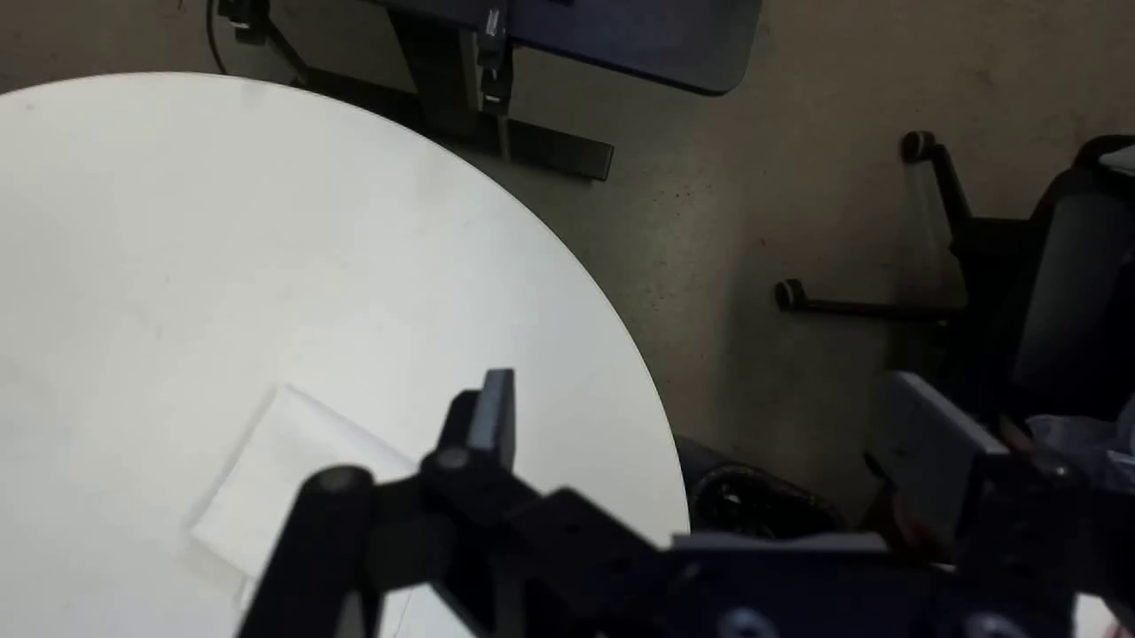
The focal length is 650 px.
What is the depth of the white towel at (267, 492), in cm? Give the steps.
Physical size ≈ 17.1 cm
Edges: (203, 544), (354, 423)
Size in pixels = √((354 - 203)² + (544 - 423)²) = 193 px
Depth = focal length · physical size / size in pixels = 650 · 17.1 / 193 = 57.6 cm
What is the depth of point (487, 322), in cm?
58.2
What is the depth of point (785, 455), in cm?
136.0
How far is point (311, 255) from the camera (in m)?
0.57
